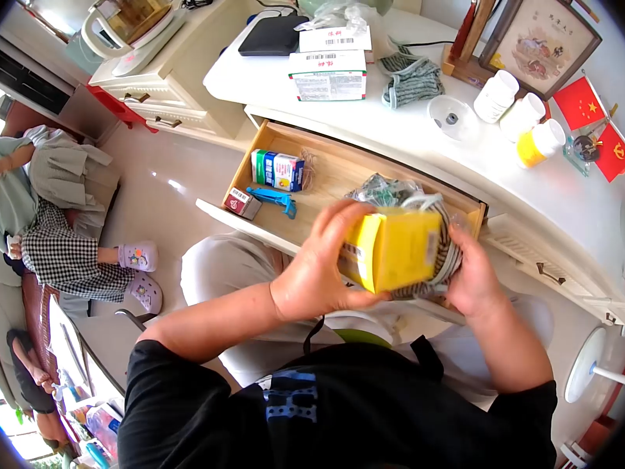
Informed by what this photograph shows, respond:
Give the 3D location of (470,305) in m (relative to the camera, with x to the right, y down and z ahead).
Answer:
(0.185, 0.085, 0.228)

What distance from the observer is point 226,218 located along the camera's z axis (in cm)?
44.5

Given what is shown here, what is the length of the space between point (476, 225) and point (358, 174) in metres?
0.29

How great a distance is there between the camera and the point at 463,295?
0.772 feet

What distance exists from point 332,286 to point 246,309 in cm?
8.8

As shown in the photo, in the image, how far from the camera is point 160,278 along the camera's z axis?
2.671ft

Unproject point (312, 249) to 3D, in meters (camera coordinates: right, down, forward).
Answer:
(0.000, 0.015, 0.228)

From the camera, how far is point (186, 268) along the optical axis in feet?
1.02

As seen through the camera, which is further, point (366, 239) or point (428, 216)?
point (428, 216)

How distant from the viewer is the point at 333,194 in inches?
21.61

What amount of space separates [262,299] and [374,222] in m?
0.13

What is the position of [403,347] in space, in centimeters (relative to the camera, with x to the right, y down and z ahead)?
(18.4, 23.0, 42.3)

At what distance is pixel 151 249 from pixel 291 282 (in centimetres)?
68.9

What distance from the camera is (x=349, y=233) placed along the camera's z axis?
239mm

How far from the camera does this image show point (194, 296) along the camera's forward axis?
0.986ft

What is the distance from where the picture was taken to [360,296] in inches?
8.64

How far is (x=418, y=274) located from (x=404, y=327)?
0.44 m

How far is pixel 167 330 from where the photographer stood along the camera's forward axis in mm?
220

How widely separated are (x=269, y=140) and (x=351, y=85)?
1.136 ft
